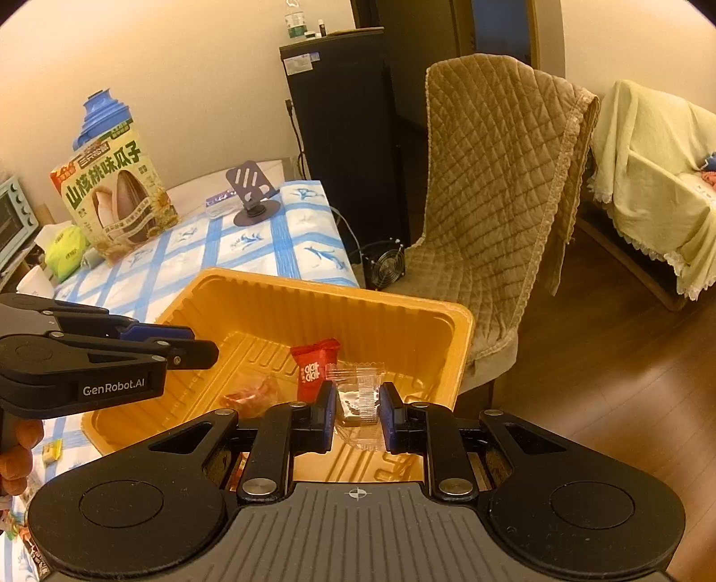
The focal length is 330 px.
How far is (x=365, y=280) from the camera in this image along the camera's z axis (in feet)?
2.76

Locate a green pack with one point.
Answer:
(65, 250)

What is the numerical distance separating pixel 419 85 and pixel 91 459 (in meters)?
3.23

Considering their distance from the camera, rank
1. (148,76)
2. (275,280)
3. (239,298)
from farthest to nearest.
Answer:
(148,76)
(239,298)
(275,280)

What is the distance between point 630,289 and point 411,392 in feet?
5.16

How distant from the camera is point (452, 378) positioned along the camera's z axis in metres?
0.19

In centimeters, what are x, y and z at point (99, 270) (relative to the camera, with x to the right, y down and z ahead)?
(-54.5, -8.4, 55.1)

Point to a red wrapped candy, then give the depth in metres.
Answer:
(313, 362), 0.262 metres

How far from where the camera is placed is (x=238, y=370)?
309 millimetres

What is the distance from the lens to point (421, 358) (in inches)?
10.06

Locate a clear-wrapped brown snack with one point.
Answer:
(358, 399)

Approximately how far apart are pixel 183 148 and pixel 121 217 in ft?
2.31

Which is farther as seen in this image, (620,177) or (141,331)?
(620,177)

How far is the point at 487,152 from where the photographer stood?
578 millimetres

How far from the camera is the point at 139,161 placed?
19.12 inches

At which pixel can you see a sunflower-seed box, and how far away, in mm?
[116,197], 488 mm

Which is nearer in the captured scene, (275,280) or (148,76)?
(275,280)

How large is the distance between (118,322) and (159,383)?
0.229ft

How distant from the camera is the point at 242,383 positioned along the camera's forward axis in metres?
0.30

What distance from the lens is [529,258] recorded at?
560 mm

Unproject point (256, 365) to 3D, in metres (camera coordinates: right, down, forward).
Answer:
(-0.097, 0.054, 0.309)

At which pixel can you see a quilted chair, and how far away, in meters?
[492,187], 0.602 meters

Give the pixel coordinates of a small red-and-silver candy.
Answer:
(253, 394)
